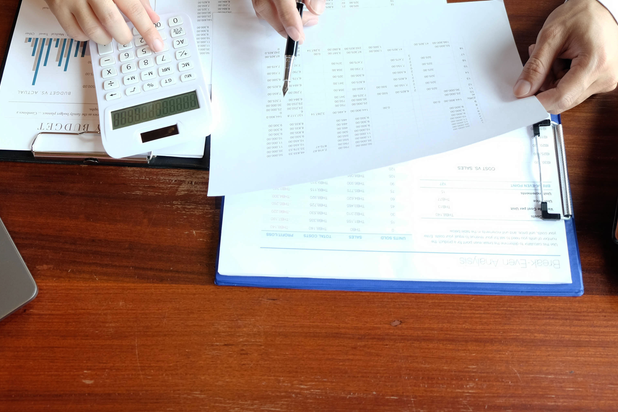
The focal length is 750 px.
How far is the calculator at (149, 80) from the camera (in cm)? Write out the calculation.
Edges: (165, 14), (192, 141)
Physical span ≈ 12.4 cm
Span in pixels = √((192 - 165)² + (141 - 14)²) = 130 px
Distance = focal length · physical span / span in pixels = 750 · 12.4 / 130 = 71.5 cm
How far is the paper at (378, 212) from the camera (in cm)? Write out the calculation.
Edges: (223, 212), (573, 221)
Physical span ≈ 31.8 cm
Span in pixels = √((573 - 223)² + (221 - 212)²) = 350 px
Distance = focal length · physical span / span in pixels = 750 · 31.8 / 350 = 68.1 cm
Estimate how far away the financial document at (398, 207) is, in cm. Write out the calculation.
Edges: (216, 274), (537, 200)
Physical span ≈ 29.9 cm
Span in pixels = √((537 - 216)² + (274 - 200)²) = 329 px
Distance = focal length · physical span / span in pixels = 750 · 29.9 / 329 = 68.2 cm
